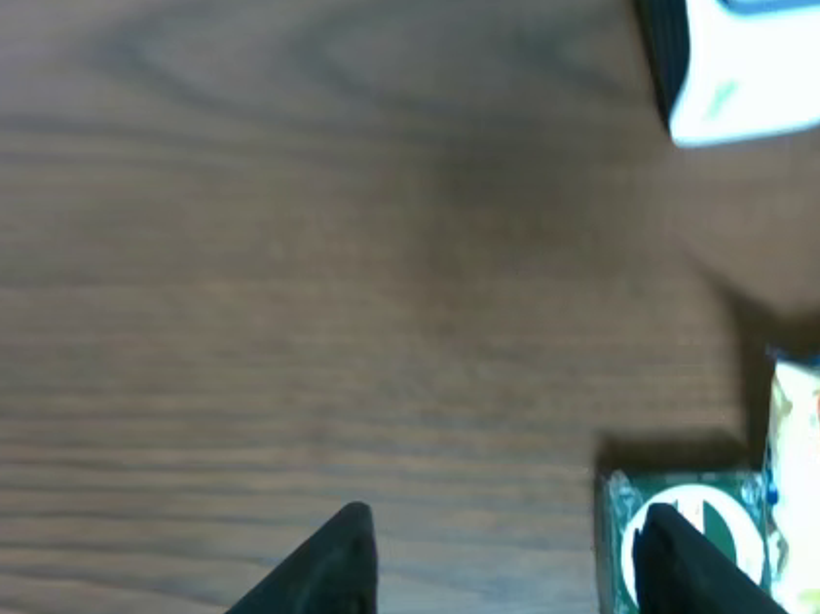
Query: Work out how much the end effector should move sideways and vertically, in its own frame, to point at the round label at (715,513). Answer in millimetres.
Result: Right 84 mm, then down 105 mm.
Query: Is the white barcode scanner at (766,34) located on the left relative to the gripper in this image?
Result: No.
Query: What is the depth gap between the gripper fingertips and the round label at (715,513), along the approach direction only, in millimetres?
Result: 116 mm.
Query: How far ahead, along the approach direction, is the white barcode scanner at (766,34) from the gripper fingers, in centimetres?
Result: 19.3 cm.
